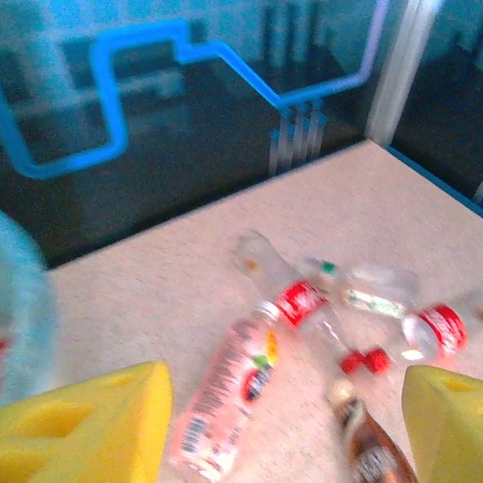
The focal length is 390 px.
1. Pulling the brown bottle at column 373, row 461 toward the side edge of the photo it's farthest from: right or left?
left
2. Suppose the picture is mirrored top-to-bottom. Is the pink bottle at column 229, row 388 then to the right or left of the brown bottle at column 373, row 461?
left
